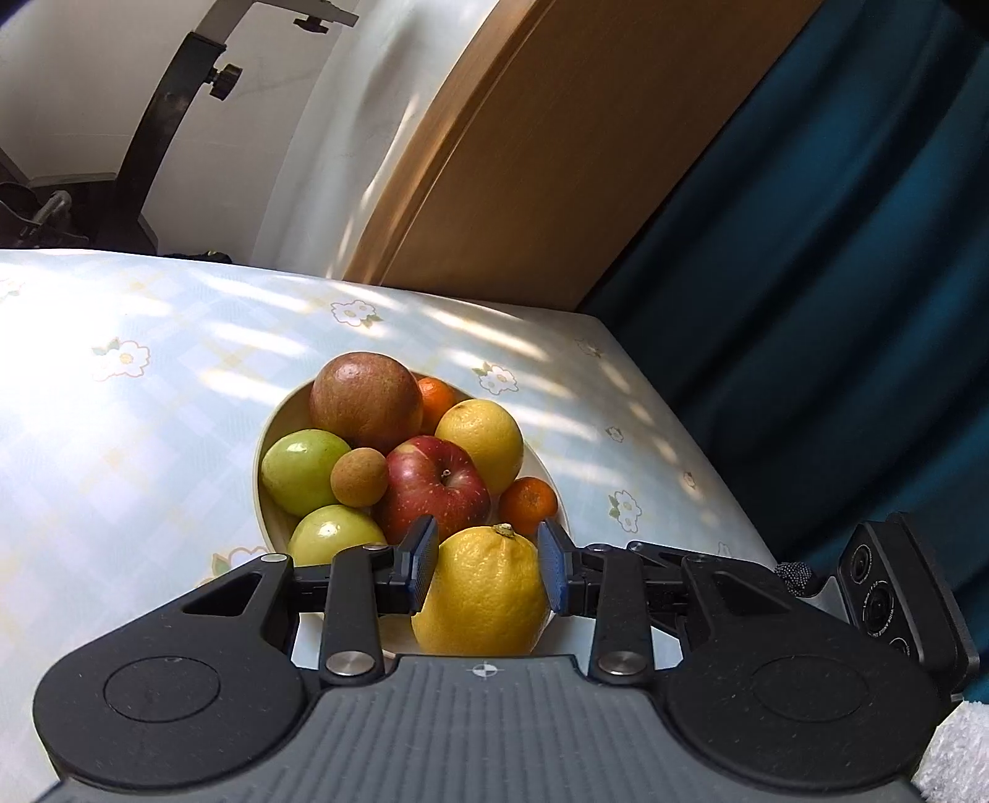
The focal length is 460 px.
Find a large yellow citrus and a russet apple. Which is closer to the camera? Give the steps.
Large yellow citrus: at (483, 592), depth ~ 13.4 cm
Russet apple: at (366, 397), depth ~ 22.8 cm
Depths: 13.4 < 22.8
Answer: large yellow citrus
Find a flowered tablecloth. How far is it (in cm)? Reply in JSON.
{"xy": [154, 383], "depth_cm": 21.8}
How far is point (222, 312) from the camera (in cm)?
28.4
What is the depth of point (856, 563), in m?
0.150
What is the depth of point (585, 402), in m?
0.467
